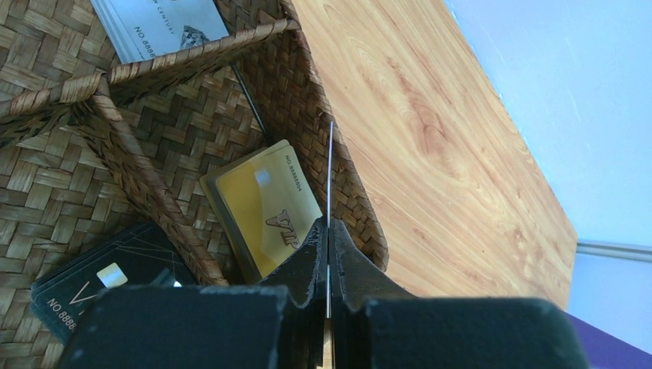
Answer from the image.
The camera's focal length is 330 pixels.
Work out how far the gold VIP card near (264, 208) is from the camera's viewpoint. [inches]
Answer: roughly 7.9 inches
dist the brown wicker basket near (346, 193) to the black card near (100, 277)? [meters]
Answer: roughly 0.131 meters
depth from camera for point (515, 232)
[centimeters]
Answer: roughly 54.8 centimeters
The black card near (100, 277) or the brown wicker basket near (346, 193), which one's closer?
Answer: the black card
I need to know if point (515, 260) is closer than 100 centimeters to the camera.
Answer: yes
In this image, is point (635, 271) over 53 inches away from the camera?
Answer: no
